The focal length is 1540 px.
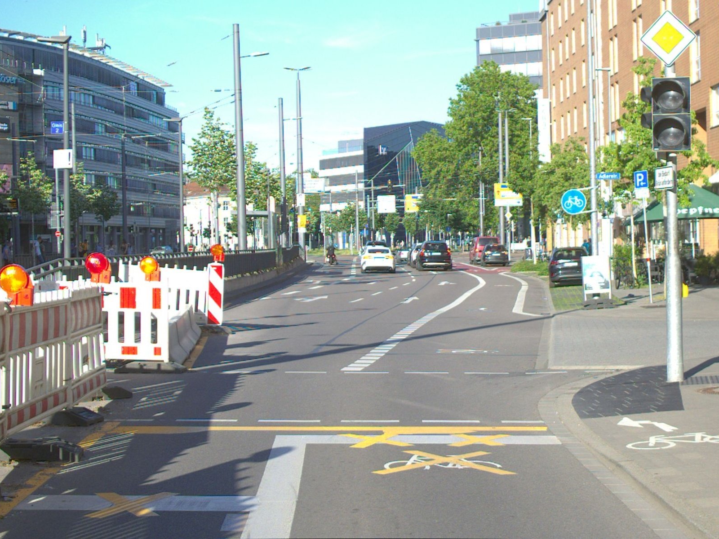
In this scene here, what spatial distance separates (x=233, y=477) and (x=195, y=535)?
1891mm

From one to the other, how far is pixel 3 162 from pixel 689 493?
5676 centimetres

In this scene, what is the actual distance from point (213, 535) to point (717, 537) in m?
2.58

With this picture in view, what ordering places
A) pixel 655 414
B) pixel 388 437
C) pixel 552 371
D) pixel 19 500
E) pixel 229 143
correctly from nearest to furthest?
pixel 19 500
pixel 388 437
pixel 655 414
pixel 552 371
pixel 229 143

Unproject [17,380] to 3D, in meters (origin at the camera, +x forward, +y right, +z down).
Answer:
(10.74, -2.38, 0.77)

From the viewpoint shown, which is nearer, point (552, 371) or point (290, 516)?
point (290, 516)

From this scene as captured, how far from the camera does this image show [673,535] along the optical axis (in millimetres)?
8184

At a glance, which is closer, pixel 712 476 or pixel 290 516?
pixel 290 516

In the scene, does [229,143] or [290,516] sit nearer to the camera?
[290,516]

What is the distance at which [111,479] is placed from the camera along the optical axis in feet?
32.5

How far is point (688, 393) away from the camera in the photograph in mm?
14907

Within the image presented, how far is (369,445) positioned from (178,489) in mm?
2456

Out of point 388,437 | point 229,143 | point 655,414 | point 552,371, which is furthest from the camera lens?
point 229,143

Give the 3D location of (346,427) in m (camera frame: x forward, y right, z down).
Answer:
(12.86, -0.11, 1.31)

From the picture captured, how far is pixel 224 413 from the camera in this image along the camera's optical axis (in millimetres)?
13886

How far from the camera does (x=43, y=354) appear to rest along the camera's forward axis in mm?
11549

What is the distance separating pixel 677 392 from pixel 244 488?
657cm

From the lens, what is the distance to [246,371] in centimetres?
1844

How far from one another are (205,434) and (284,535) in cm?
439

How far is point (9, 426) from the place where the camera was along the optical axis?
10376 millimetres

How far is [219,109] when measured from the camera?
53.4m

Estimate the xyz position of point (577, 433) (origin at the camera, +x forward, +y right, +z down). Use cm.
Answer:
(1253, 178, 133)

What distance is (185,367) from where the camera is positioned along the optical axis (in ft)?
59.0
